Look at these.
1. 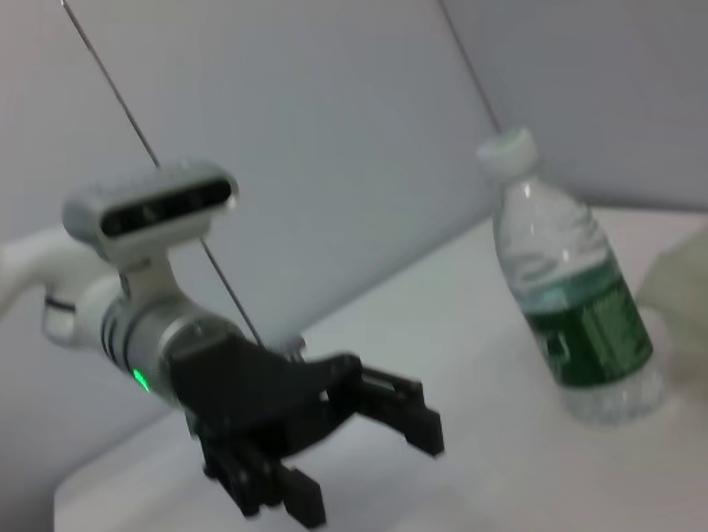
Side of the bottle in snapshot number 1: right.
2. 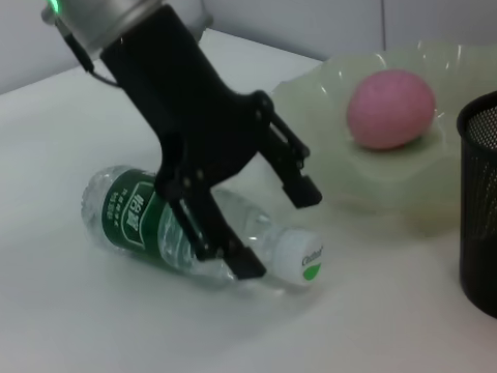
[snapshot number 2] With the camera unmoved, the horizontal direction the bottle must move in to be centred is right.
